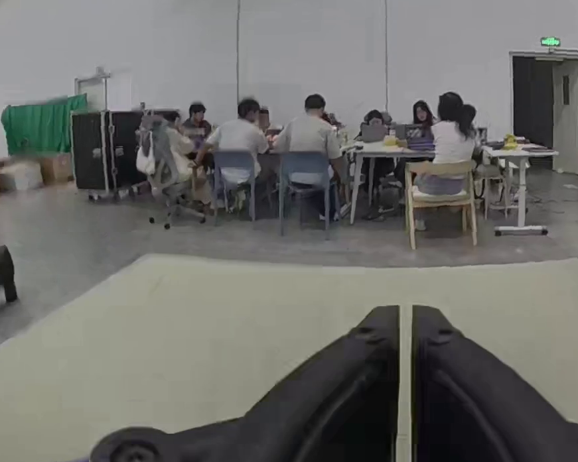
(1) How far into the scene is point x=144, y=388, counting from the camera?
Solution: about 2.7 ft
(2) Of the two, point x=423, y=172 and point x=162, y=266, which is closest to the camera?
Solution: point x=162, y=266
(3) Which would the camera see as farther away: point x=326, y=59 or point x=143, y=366?
Solution: point x=326, y=59
(4) Calculate the distance from point x=143, y=366 to point x=162, y=266.
Solution: about 2.4 ft
(5) Find the distance between point x=386, y=130 and the camera.
Solution: about 14.0 ft
(6) What's the depth of point x=450, y=105 in this frame?
Solution: about 8.6 ft
